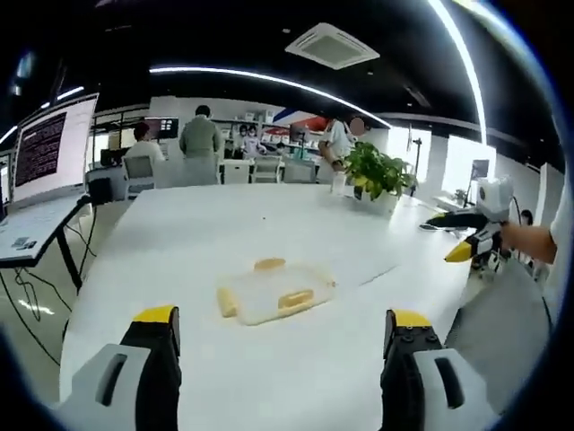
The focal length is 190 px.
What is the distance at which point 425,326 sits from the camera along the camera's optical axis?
0.071 m

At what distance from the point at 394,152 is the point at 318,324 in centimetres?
629.7

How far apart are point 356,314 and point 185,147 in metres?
2.666

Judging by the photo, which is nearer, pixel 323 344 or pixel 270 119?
pixel 323 344

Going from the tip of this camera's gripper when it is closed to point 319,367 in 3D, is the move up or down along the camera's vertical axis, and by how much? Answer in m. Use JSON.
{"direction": "down", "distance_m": 0.125}

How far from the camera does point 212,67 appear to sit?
2700mm

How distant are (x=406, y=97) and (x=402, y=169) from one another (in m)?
4.076

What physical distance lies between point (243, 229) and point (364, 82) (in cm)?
425.1

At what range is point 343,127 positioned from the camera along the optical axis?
1608mm

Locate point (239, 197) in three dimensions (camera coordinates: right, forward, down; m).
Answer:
(-0.205, 0.857, -0.114)

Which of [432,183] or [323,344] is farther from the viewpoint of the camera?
[432,183]

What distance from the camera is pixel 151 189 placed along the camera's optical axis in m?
0.906

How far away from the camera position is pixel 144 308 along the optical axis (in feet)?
0.706

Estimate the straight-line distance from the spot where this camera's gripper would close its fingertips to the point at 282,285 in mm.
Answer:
207

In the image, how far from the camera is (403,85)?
8.101ft

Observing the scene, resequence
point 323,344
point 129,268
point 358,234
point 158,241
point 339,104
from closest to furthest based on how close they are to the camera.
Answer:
point 323,344, point 129,268, point 158,241, point 358,234, point 339,104

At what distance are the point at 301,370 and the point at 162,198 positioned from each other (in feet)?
2.854

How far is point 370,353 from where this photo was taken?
193mm

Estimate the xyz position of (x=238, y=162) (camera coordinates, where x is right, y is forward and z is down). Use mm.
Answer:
(-743, 2956, -982)

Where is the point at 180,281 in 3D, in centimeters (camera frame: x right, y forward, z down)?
(-18.4, 29.4, 10.5)

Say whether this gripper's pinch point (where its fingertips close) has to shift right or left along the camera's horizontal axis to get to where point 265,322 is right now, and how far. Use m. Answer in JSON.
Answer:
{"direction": "left", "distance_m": 0.023}

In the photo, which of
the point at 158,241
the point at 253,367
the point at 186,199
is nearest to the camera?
the point at 253,367

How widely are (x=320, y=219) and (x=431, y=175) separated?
546.8 cm

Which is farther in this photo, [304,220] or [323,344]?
[304,220]

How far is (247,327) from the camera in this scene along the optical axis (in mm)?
232

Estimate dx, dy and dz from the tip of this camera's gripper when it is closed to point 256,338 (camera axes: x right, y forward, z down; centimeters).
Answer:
(-3.3, 9.1, 10.3)

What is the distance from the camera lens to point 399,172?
2.403 ft
